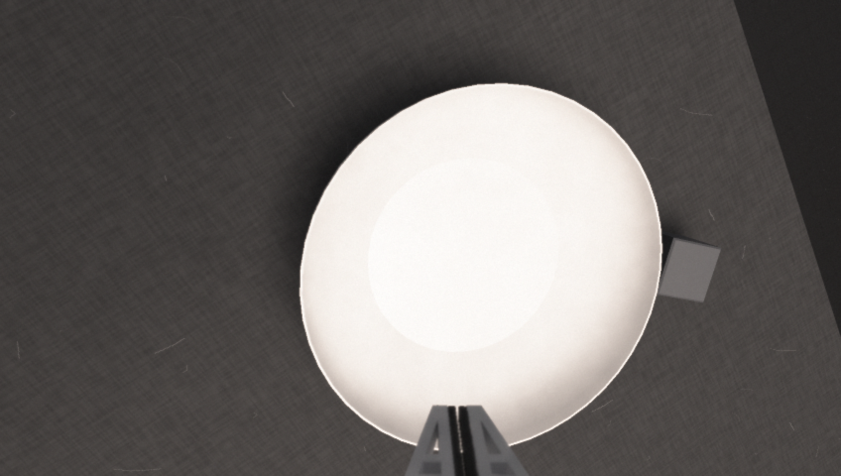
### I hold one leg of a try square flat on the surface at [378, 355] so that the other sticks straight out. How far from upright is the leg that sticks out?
34 deg

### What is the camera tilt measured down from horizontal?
71 deg

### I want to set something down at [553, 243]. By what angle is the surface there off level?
1 deg

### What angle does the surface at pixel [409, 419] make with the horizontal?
64 deg

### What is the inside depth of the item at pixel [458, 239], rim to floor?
0.047 metres

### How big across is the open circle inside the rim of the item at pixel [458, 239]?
0.203 metres

